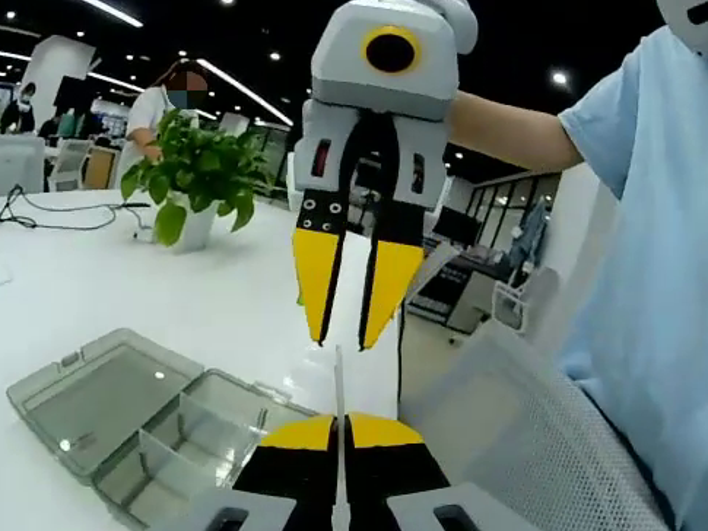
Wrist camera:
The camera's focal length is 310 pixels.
> Estimate how far from the lens point (580, 363) is. Roughly is fine.
Roughly 216 mm.
> Give the 3D distance separating point (429, 137) and point (580, 363). Roughly is fine.
Roughly 237 mm.
> Looking at this photo, is point (502, 293) farther from the camera than point (343, 328)? (yes/no)
Yes.
> Is point (492, 417) further away from the camera than point (159, 501)? (yes/no)
Yes.
> How far is point (548, 331) from me, looking through this camera? Roughly is fine.
Roughly 1787 mm.
> What's the camera depth reading for point (429, 137)? Roughly is fine.
Roughly 154 mm.
